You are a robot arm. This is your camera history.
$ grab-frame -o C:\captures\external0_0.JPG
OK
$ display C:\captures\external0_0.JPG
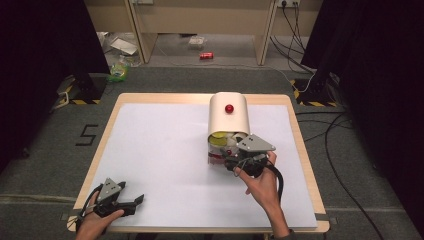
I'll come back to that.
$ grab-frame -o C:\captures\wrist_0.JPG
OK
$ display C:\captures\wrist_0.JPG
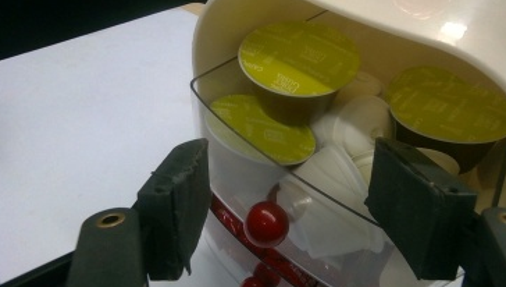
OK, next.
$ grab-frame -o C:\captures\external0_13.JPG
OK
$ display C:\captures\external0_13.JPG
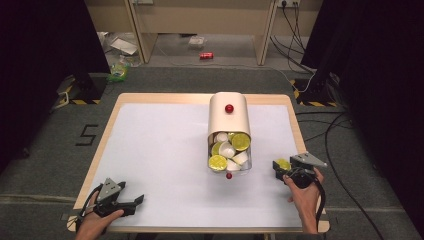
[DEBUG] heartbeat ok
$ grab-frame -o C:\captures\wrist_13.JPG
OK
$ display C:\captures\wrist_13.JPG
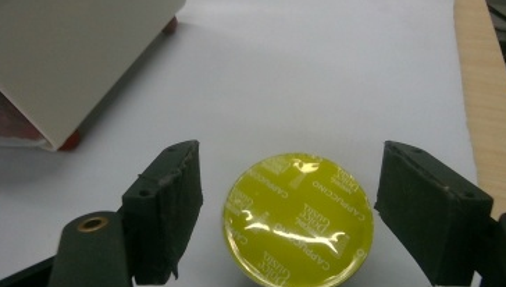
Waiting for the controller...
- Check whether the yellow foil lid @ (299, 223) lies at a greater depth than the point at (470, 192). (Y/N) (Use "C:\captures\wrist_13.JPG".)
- Y.
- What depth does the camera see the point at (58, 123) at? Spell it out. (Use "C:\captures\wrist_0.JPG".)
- Thirteen inches.
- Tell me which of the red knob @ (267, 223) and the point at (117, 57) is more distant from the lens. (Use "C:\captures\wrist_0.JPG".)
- The point at (117, 57).
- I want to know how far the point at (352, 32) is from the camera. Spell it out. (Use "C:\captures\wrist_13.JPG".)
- Nine inches.
